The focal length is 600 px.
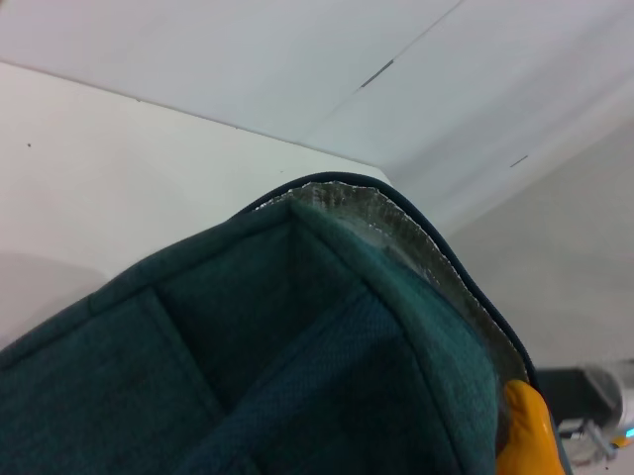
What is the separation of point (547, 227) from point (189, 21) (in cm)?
125.6

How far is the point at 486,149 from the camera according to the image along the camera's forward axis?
1.072m

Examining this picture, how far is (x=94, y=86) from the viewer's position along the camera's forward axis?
47.0 centimetres

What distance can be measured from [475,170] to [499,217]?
1.382 feet

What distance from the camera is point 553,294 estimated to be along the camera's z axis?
1508mm

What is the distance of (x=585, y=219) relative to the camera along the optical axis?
1.468m

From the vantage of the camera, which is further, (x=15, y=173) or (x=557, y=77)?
(x=557, y=77)

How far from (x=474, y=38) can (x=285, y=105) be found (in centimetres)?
22.5

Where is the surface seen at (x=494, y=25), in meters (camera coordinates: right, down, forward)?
(0.200, -0.234, 0.662)

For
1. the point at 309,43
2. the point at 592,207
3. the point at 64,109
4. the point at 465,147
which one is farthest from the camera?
the point at 592,207

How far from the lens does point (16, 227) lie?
33.6cm

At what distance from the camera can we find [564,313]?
1.502 m

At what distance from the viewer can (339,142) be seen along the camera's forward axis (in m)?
0.767

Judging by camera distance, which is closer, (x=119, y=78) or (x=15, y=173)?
(x=15, y=173)

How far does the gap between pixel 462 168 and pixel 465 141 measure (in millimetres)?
137

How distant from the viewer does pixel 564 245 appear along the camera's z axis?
1.492 metres

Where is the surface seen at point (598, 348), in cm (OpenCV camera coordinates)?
(69.5, 26.3, 147.2)
